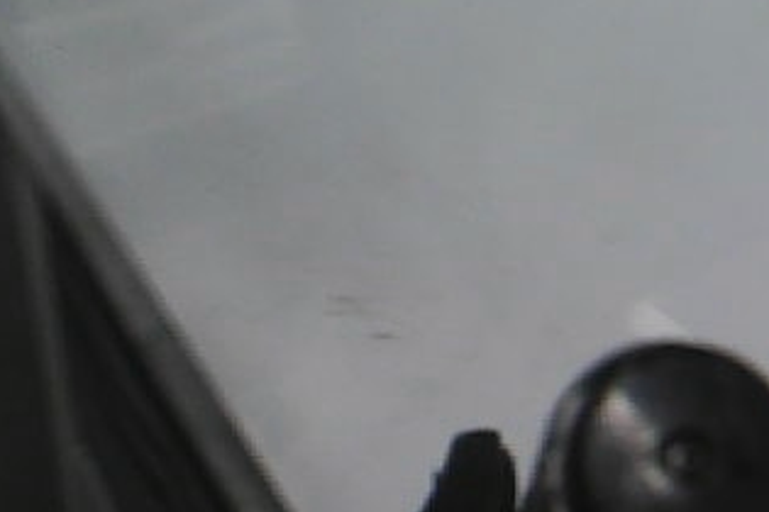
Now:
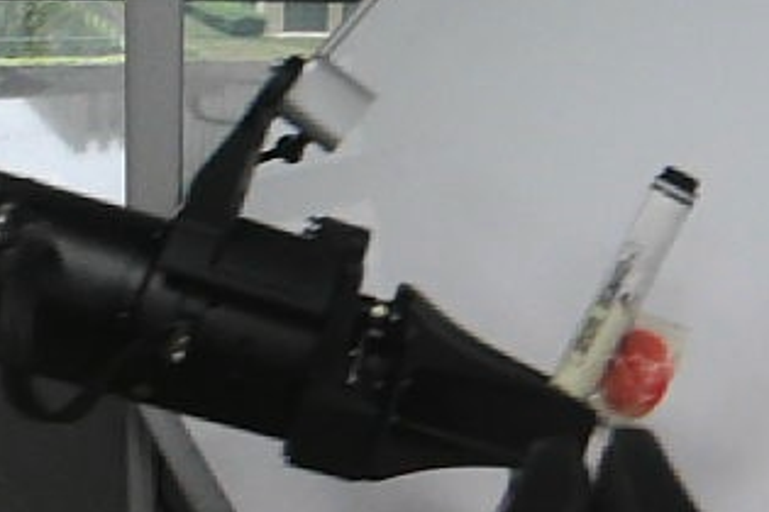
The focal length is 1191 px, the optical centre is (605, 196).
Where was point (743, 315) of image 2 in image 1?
[616, 14]
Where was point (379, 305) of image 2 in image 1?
moved
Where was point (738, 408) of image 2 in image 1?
[607, 111]
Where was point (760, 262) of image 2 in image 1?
out of view
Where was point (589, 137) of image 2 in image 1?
out of view
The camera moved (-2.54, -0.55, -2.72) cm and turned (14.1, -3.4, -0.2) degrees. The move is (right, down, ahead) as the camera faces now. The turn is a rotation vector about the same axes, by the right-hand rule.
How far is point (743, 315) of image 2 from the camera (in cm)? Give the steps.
In image 1: (616, 14)
Lens distortion: small
Corrected for the turn = (616, 14) rotated by (-14.1, 3.4, 0.2) degrees = (687, 309)
Shift in x = 687 - 743 = -56 px
Pixels from centre = 687 - 605 = 82 px
Depth = (focal length * move right - pixels from centre * move ahead) / shift = (1191 * (-2.54) - 82 * (-2.72)) / (-56) = (-3025.14 - (-223.04)) / (-56) = -2802.1 / (-56) = 50.0 cm
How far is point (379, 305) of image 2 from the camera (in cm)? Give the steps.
In image 1: it moved, so can't triangulate
Depth by eye ~ 36.6 cm
